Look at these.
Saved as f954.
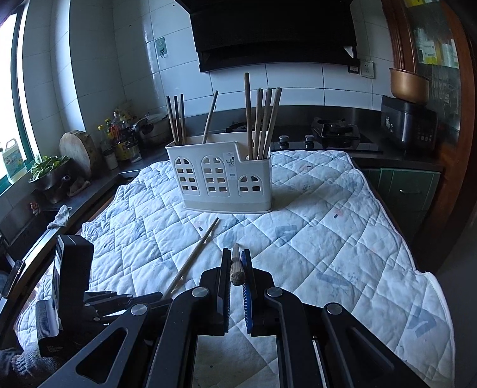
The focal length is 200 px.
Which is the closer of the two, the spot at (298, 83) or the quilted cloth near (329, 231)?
the quilted cloth near (329, 231)
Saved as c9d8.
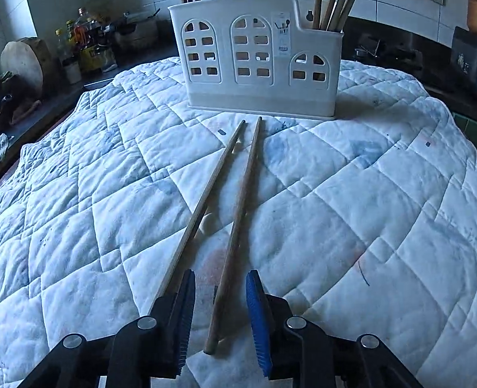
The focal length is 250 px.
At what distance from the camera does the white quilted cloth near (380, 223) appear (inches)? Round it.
6in
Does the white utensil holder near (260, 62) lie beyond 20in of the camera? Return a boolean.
false
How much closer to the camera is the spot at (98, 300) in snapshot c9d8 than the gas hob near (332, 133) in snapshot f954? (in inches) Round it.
26in
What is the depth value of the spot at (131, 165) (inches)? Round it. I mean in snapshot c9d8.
9in
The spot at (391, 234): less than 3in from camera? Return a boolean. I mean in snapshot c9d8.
false
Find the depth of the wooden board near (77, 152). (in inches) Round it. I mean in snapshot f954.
28in
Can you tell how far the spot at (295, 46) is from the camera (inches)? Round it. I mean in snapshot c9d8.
9in
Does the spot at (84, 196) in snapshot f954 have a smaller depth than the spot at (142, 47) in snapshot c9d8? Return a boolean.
true
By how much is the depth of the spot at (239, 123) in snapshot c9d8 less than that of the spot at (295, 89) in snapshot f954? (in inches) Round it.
28in
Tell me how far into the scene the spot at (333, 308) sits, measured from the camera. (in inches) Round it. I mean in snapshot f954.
2in
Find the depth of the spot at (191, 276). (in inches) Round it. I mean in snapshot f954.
10in
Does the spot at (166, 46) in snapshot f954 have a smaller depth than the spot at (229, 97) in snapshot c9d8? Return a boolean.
false
